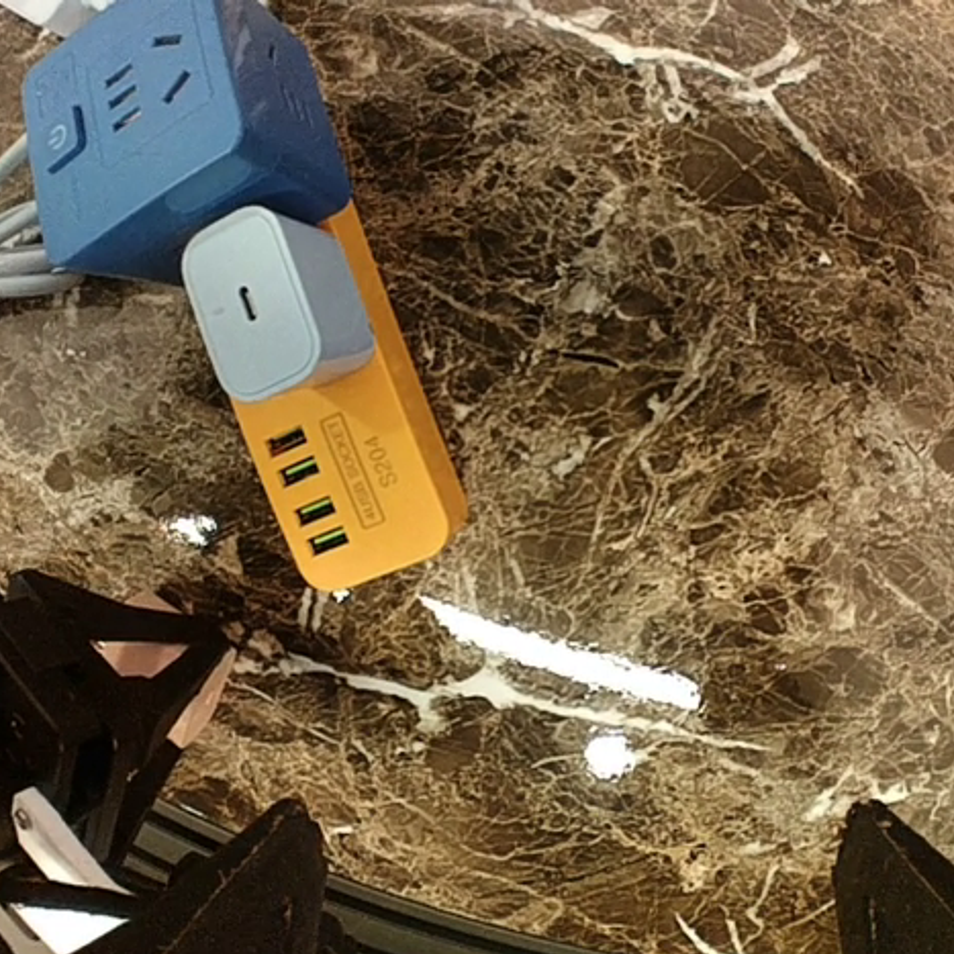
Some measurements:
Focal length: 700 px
Question: Against the orange power strip, is the blue cube located at (178, 113) positioned right or left in this shot?
Answer: Left

Question: Which side of the gripper jaws is the plug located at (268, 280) on in the image, right or left?
Answer: Left

Question: Would going 6 cm forward take the gripper's fingertips beyond the orange power strip?
Answer: Nope

Question: Which direction on screen, down or up, brings the blue cube located at (178, 113) to the plug?
Answer: Down

Question: In image coordinates, must the orange power strip move up or down to reach the blue cube located at (178, 113)?
Answer: Up

